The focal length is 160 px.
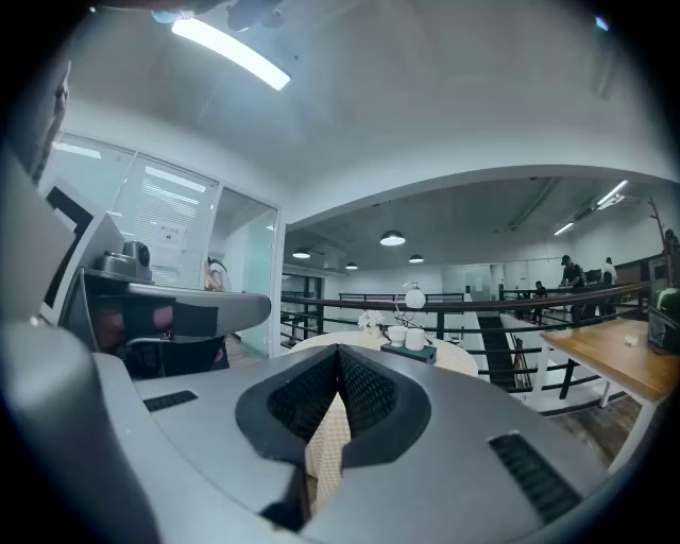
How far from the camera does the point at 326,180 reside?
7.015 ft

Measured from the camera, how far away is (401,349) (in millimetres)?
703

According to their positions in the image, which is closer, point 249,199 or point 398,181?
point 398,181

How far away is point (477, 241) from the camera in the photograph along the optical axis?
436.9 cm

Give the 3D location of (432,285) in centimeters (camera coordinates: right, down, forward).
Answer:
(332.3, 54.4, 533.8)

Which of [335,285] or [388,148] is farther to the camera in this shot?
[335,285]

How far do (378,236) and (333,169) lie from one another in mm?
3201

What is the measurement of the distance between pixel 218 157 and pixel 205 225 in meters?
0.936

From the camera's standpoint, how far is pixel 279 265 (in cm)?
230.6

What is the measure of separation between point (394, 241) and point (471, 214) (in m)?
2.359

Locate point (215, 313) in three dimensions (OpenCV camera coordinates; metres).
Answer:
(-0.080, 0.028, 0.087)

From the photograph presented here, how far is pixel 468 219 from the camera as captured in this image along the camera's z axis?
139.33 inches

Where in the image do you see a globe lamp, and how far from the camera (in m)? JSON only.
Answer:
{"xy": [412, 300], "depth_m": 0.969}

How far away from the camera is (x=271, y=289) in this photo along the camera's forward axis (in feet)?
7.117

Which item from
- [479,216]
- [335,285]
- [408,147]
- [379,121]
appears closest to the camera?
[408,147]

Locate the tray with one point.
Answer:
[410, 355]

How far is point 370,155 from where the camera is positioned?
1763 mm

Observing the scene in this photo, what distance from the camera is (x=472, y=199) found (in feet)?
9.216

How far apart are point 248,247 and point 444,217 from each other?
4473 millimetres
